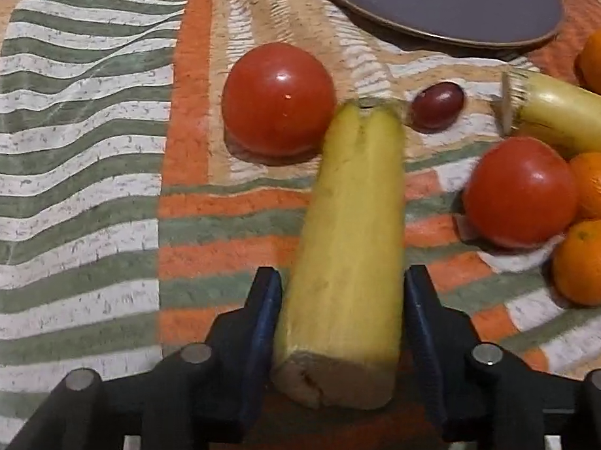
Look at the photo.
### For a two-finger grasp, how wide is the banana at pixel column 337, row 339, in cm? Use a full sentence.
The breadth of the banana at pixel column 337, row 339 is about 3.0 cm.

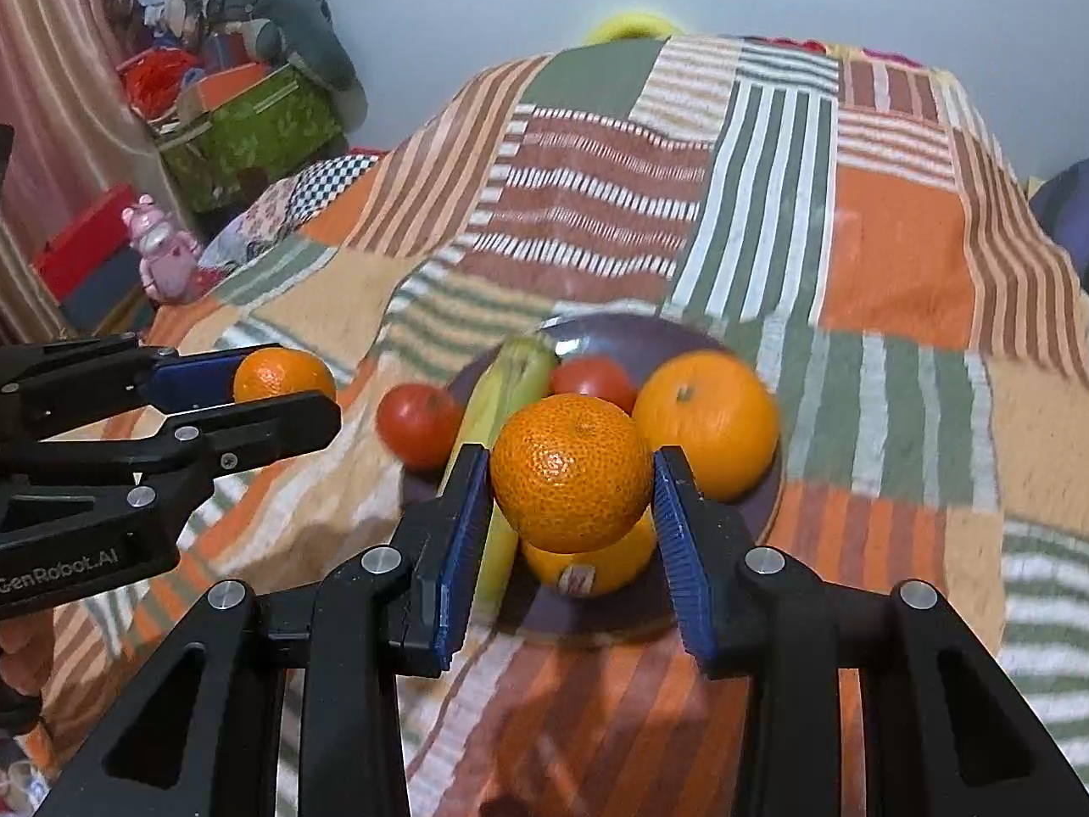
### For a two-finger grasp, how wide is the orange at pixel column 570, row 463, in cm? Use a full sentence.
The breadth of the orange at pixel column 570, row 463 is about 3.4 cm.

